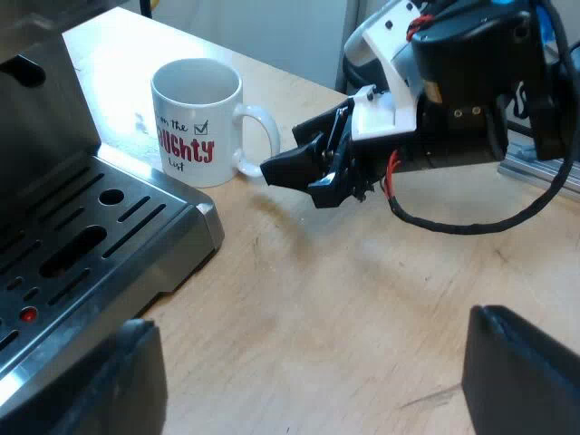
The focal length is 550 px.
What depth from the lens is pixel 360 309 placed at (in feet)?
1.47

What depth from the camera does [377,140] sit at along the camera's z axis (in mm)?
407

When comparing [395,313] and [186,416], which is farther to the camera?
[395,313]

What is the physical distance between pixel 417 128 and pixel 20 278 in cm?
29.0

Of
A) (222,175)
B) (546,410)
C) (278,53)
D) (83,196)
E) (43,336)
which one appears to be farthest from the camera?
(278,53)

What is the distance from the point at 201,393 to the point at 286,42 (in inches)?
47.10

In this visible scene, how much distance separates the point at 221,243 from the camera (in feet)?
1.59

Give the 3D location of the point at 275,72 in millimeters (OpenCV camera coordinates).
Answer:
(-27, -198, 689)

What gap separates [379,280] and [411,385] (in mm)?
98

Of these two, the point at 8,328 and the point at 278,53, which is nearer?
the point at 8,328

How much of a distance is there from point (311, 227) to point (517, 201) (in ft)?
0.71

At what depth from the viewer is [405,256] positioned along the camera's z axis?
19.41 inches

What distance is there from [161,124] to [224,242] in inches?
4.69

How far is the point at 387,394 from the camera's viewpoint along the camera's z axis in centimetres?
39.8

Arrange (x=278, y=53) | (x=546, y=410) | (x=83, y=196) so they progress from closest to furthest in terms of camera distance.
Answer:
1. (x=546, y=410)
2. (x=83, y=196)
3. (x=278, y=53)

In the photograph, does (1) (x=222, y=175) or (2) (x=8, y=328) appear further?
(1) (x=222, y=175)

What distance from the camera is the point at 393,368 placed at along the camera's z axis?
0.41m

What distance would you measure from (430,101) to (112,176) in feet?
0.84

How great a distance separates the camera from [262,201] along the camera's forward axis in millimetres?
526

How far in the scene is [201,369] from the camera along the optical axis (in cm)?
39.8

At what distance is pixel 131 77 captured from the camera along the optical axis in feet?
2.14

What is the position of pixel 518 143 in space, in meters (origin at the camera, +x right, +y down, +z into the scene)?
(0.238, -0.094, 0.596)

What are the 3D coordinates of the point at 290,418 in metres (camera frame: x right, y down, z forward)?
(-0.005, 0.128, 0.379)
